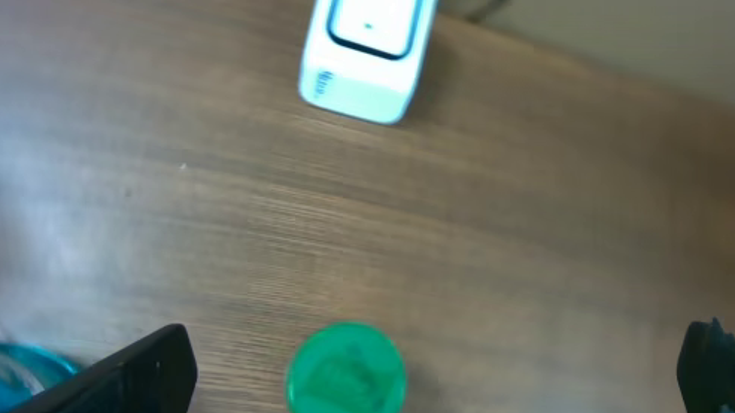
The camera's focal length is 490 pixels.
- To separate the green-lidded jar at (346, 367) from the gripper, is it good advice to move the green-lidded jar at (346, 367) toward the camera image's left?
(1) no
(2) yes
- (2)
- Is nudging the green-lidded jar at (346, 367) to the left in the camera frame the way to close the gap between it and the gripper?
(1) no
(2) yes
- (1)
